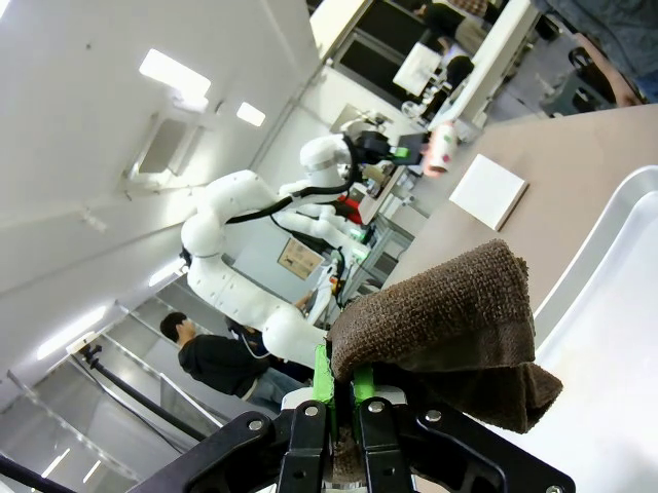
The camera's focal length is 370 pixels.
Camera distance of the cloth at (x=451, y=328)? 4.5 inches
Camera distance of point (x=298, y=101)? 227.3 inches
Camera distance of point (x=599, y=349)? 11.1 inches
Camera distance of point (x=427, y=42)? 187.8 inches
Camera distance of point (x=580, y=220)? 16.3 inches
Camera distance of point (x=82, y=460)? 80.8 inches
